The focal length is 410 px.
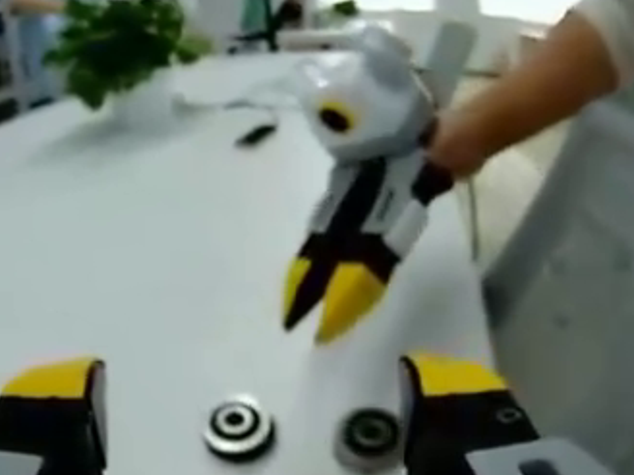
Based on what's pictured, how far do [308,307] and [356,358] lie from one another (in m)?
0.063

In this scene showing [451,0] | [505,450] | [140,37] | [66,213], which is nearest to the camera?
[505,450]

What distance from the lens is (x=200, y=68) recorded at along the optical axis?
1452 mm

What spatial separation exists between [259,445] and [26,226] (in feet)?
1.405

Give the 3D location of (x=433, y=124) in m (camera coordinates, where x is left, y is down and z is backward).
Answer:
(-0.085, -0.077, -0.276)

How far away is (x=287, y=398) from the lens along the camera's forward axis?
26.4 centimetres

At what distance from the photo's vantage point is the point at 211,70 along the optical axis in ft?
4.604

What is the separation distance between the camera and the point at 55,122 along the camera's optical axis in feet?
2.964

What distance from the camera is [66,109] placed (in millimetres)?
1038

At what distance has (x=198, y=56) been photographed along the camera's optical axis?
0.750m

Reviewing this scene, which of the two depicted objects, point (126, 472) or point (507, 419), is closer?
point (507, 419)

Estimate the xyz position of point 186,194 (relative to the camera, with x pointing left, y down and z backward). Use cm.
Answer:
(17.5, -5.7, -53.2)

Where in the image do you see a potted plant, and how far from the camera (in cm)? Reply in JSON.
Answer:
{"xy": [122, 43], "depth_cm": 65.7}

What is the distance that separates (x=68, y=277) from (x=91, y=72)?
0.514 m

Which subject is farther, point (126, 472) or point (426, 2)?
point (426, 2)

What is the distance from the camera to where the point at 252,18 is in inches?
76.28

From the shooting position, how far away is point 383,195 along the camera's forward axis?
25.8cm

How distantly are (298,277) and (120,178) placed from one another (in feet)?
1.424
